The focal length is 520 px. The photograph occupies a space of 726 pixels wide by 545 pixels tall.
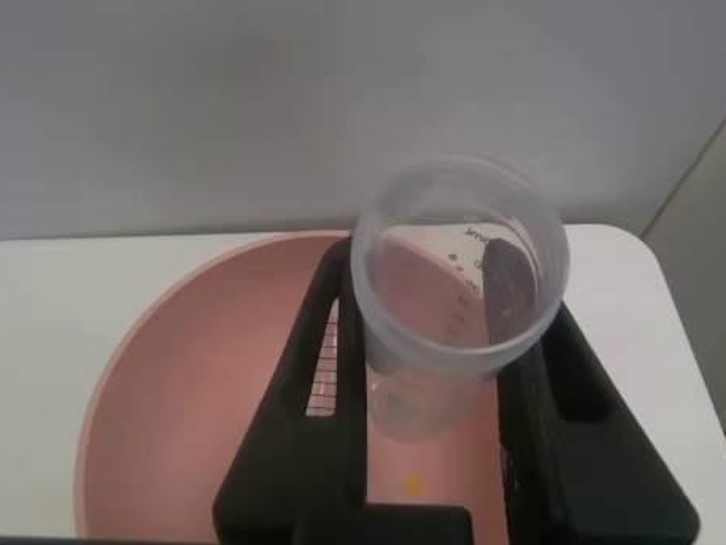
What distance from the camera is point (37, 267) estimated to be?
288mm

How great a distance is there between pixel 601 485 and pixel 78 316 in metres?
0.271

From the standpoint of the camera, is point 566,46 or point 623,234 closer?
point 566,46

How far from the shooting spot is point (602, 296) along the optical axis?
270 millimetres

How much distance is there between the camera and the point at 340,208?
287 millimetres

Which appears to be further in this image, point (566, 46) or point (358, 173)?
point (358, 173)

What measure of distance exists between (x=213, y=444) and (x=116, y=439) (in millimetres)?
46

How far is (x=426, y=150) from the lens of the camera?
25.3 centimetres

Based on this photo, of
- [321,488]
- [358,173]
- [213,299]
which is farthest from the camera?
[358,173]

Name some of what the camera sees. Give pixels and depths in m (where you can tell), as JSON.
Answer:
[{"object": "bowl", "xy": [197, 402], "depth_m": 0.207}, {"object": "clear test tube", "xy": [455, 345]}]

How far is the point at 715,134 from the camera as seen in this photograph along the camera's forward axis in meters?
0.251

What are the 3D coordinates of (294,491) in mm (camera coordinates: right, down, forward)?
(-9, 29, 68)

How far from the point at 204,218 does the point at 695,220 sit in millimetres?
295

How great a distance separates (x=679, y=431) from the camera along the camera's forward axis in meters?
0.230

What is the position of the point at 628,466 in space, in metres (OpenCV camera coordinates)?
(0.037, 0.027, 0.069)

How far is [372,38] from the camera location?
0.665 feet

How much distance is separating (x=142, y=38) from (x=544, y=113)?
0.568ft

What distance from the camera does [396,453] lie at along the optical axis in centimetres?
21.8
